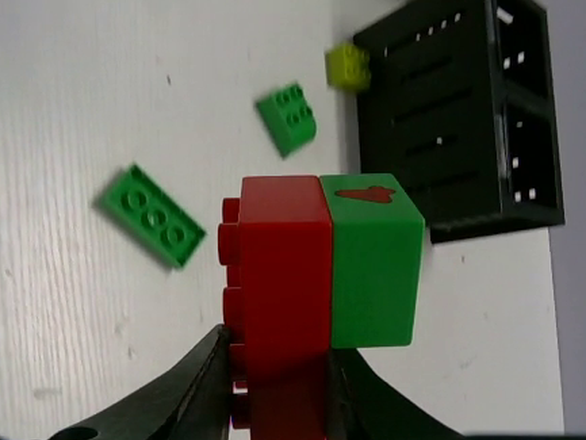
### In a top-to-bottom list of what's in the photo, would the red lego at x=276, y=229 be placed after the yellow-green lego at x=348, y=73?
Yes.

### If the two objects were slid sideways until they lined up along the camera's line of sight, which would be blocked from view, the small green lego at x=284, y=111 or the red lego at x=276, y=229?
The small green lego.

